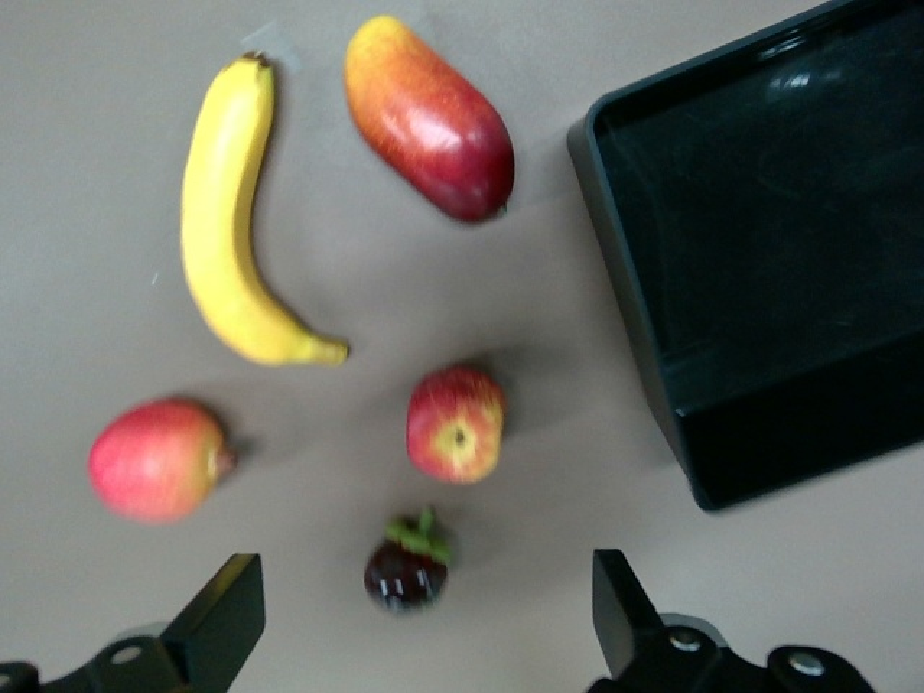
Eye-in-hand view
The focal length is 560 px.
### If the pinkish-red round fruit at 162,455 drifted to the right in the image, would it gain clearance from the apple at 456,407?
No.

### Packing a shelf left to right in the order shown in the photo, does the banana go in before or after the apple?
Before.

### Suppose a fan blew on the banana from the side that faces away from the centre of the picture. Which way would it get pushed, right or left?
Right.

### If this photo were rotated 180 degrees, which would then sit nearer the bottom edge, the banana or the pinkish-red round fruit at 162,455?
The banana.

